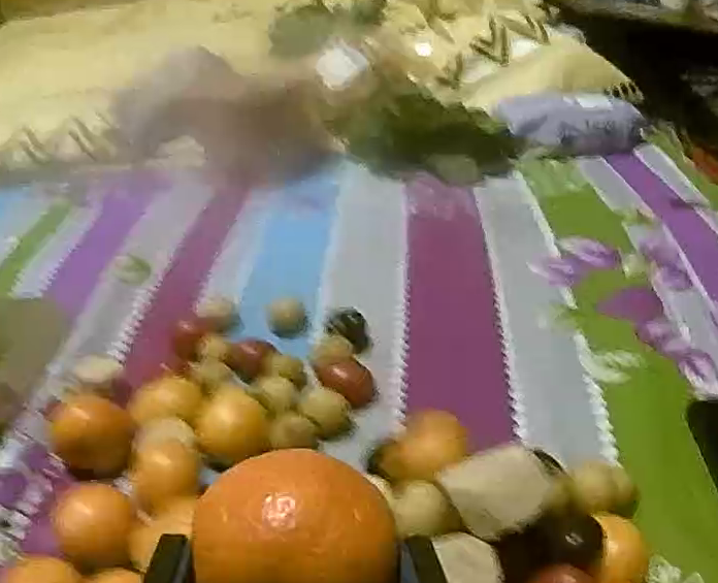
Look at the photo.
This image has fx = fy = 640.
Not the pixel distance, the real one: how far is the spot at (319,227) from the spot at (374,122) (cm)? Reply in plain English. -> About 16 cm.
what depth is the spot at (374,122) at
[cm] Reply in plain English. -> It's 63 cm away.
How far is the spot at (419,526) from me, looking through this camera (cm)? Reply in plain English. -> That's 23 cm.
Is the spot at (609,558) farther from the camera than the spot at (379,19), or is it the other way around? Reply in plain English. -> The farther one is the spot at (379,19).
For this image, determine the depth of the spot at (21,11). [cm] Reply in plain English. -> That's 156 cm.
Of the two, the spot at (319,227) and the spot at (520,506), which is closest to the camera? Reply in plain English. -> The nearer one is the spot at (520,506).
